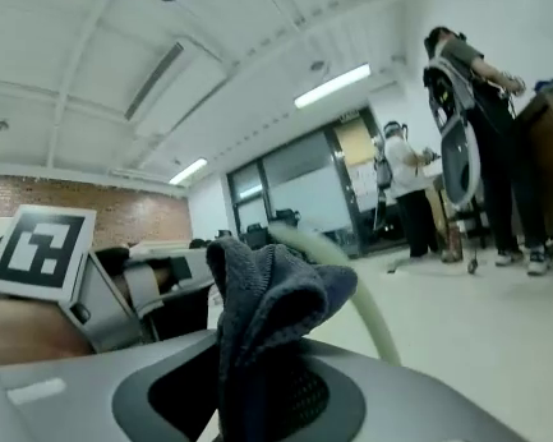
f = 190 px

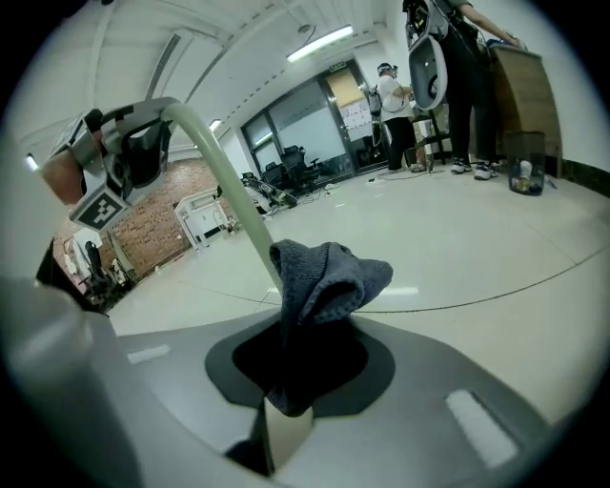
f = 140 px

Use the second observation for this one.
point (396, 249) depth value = 0.35 m.
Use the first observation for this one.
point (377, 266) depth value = 2.06 m.
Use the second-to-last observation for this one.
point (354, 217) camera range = 3.35 m.
